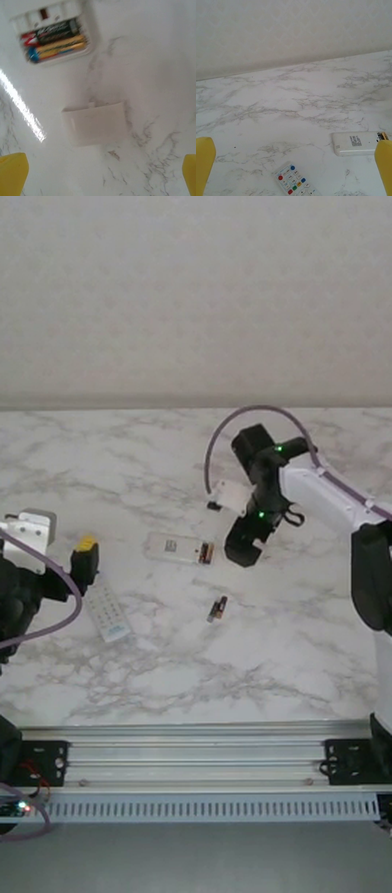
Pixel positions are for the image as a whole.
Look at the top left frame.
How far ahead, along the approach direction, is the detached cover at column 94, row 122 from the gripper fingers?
56 mm.
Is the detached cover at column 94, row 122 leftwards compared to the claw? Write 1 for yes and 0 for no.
1
